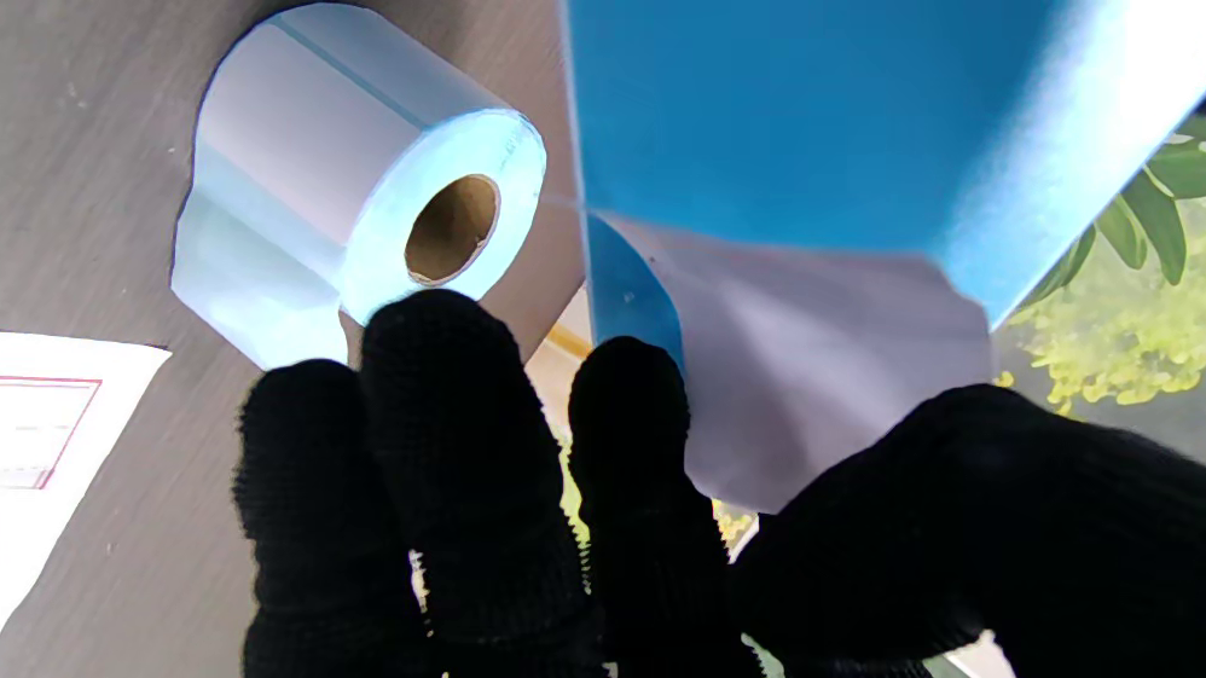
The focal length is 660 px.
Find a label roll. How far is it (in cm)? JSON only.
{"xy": [360, 180], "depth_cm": 17.6}
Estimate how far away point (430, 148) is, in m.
0.183
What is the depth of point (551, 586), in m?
0.087
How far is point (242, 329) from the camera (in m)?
0.207
